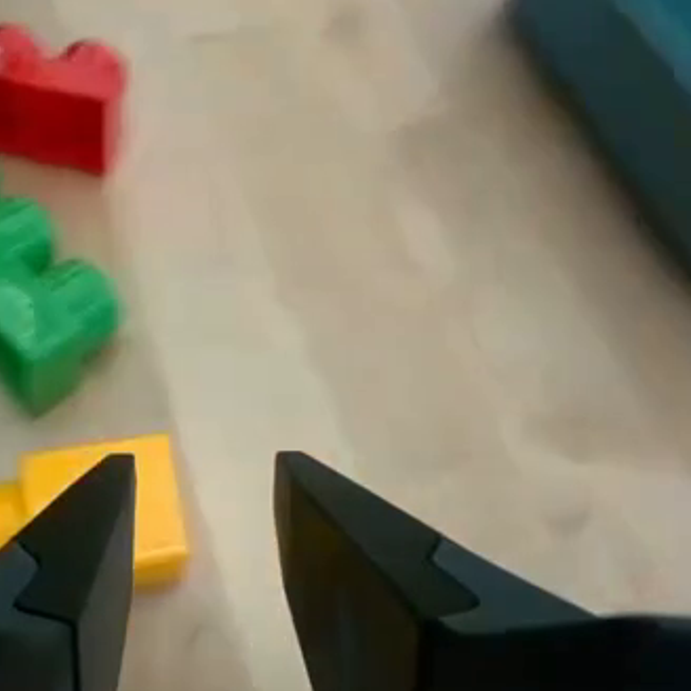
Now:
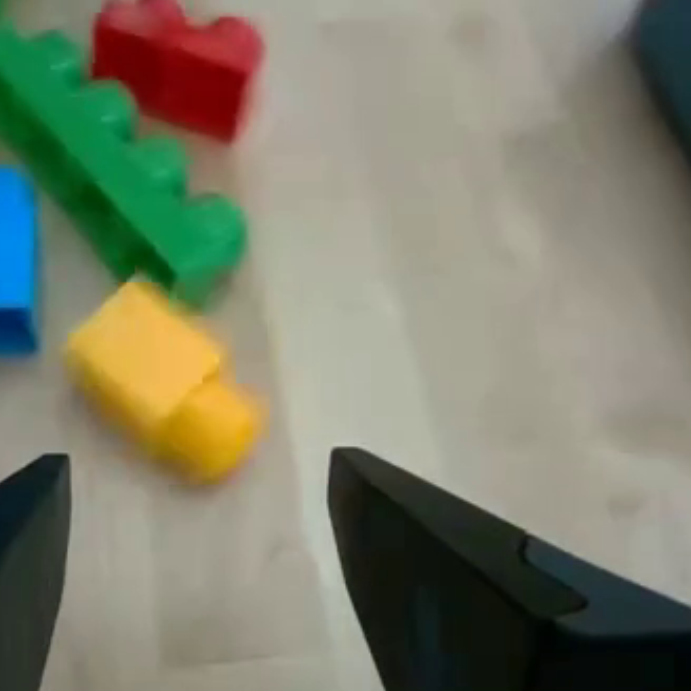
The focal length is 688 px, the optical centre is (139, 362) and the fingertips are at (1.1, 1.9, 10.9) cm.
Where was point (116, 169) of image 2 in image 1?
out of view
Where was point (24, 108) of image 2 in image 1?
out of view
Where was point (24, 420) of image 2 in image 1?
out of view
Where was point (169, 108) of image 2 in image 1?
[27, 149]
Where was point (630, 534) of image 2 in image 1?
[577, 551]
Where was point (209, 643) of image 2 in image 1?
out of view
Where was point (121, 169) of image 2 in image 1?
out of view
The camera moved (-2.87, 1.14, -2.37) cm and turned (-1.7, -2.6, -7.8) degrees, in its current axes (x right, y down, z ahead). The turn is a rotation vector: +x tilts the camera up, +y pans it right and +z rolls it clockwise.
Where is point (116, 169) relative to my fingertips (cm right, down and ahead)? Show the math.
Match in image 1: out of view, so can't triangulate
Depth ≈ 22.5 cm
Right of the camera = (x − centre x) × depth ÷ focal length = (116 − 139) × 22.5 ÷ 688 = -0.8 cm
Down from the camera = (y − centre y) × depth ÷ focal length = (169 − 362) × 22.5 ÷ 688 = -6.3 cm
From the fingertips = (right, down, depth) − fingertips = (-0.8, -6.3, 22.5) − (1.1, 1.9, 10.9) = (-1.9, -8.2, 11.6) cm
Between the fingers? no
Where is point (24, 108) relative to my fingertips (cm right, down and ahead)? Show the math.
Match in image 1: out of view, so can't triangulate
Depth ≈ 23.9 cm
Right of the camera = (x − centre x) × depth ÷ focal length = (24 − 139) × 23.9 ÷ 688 = -4.0 cm
Down from the camera = (y − centre y) × depth ÷ focal length = (108 − 362) × 23.9 ÷ 688 = -8.8 cm
From the fingertips = (right, down, depth) − fingertips = (-4.0, -8.8, 23.9) − (1.1, 1.9, 10.9) = (-5.1, -10.7, 13.0) cm
Between the fingers? no
